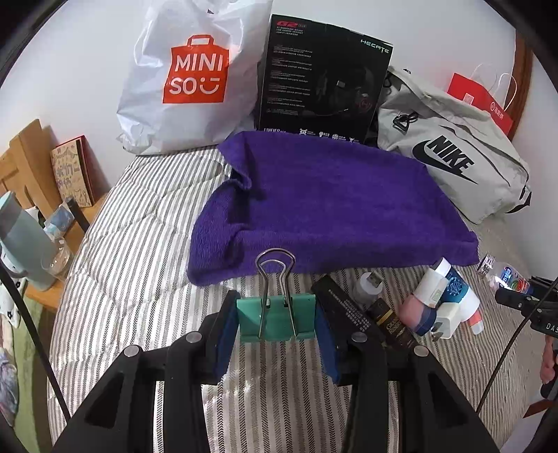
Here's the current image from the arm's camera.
[request] Can you tell how much farther the camera is from pixel (391,94) than from pixel (96,283)? Tell me briefly.
[reply] 12.3 centimeters, approximately.
[request] What is the direct line distance between pixel (278,299) and pixel (387,311)? Tell me briefly.
[reply] roughly 12.1 centimeters
[request] Estimate depth: pixel (347,73). Tell me briefly.
[reply] 26.0 centimeters from the camera.
